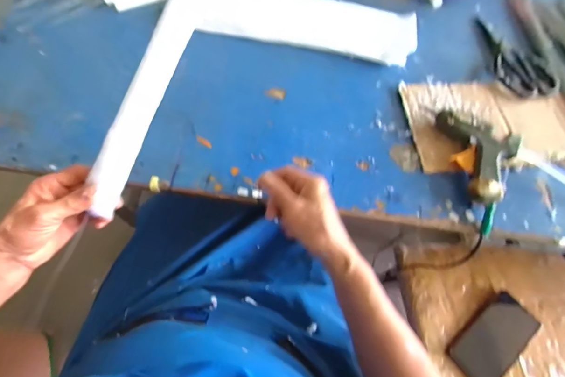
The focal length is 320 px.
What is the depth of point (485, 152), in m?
0.429
